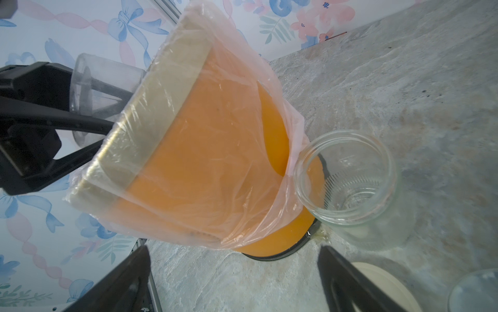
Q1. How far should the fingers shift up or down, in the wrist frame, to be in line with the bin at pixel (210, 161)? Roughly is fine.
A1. up by 2 cm

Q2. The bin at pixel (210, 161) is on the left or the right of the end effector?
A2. left

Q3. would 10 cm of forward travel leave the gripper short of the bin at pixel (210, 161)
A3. nope

